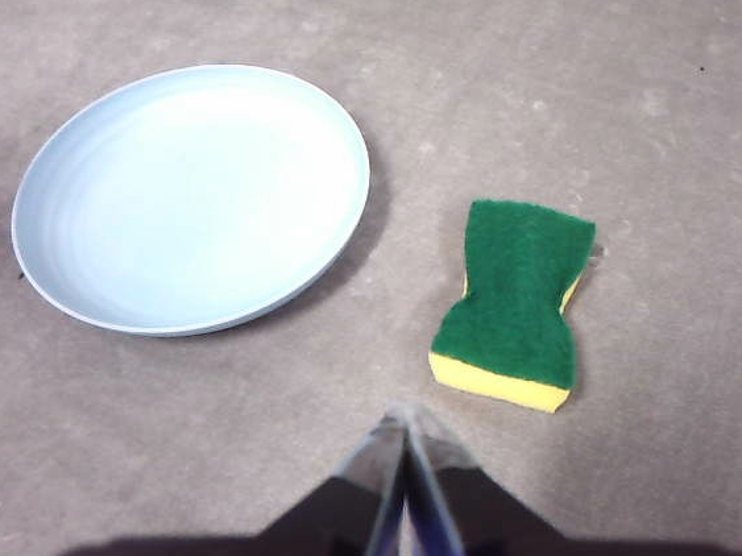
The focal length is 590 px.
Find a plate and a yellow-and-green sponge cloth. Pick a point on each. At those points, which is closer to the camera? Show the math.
Plate: at (195, 196), depth: about 36.7 cm
Yellow-and-green sponge cloth: at (504, 345), depth: about 27.8 cm
Comparison: 27.8 < 36.7
Closer: yellow-and-green sponge cloth
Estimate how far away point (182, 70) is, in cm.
39.5
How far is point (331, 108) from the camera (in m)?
0.376
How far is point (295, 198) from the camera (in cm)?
36.6
